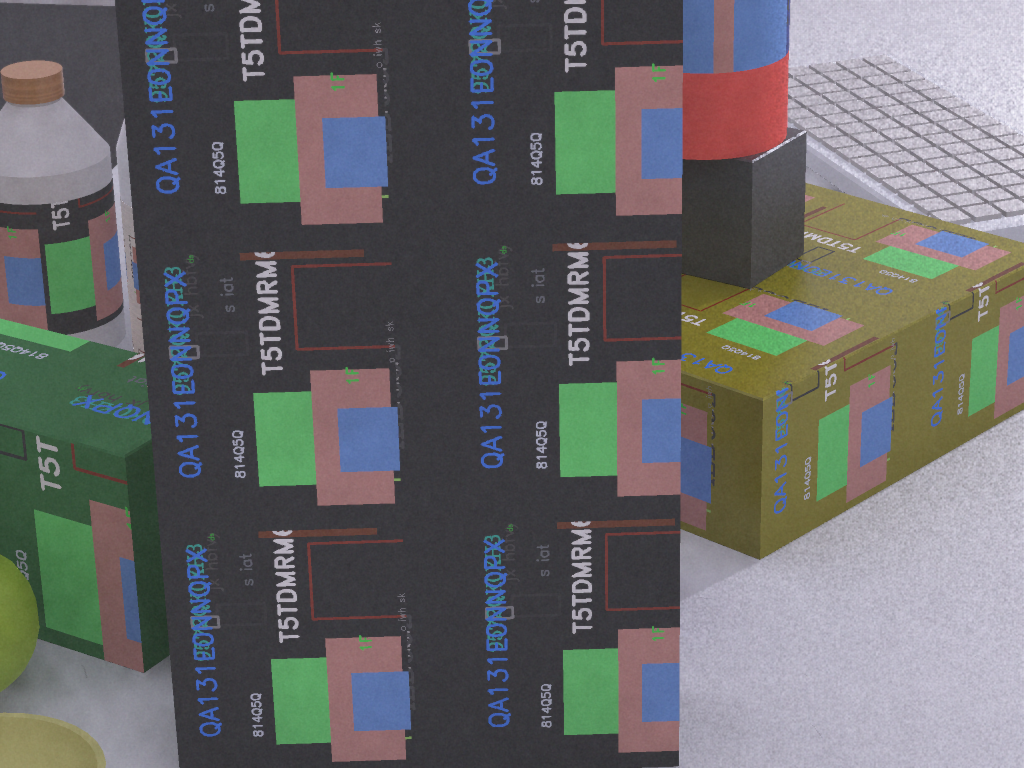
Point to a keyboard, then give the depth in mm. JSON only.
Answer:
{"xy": [909, 143], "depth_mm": 1571}

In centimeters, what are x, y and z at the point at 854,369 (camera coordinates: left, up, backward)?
(-14.7, 0.6, -115.3)

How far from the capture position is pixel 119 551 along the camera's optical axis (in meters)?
1.04

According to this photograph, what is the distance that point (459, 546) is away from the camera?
37.53 inches

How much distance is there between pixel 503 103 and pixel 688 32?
0.30 m

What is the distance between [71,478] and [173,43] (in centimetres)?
23.3

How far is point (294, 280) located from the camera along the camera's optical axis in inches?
35.83

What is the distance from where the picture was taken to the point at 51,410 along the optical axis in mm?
1064

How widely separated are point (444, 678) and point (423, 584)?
0.129 ft

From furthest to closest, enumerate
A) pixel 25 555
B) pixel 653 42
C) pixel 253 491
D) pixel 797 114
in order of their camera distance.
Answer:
pixel 797 114, pixel 25 555, pixel 253 491, pixel 653 42

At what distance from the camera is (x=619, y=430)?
93.6 cm

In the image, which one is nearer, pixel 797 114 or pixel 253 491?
pixel 253 491

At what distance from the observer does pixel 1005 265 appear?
123.7 cm

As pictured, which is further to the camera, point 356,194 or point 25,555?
point 25,555

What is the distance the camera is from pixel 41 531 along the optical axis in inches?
41.95

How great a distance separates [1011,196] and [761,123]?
0.34 meters

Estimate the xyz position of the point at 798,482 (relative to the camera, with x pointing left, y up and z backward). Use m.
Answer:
(-0.122, -0.042, -1.145)

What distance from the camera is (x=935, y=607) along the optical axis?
3.609 ft
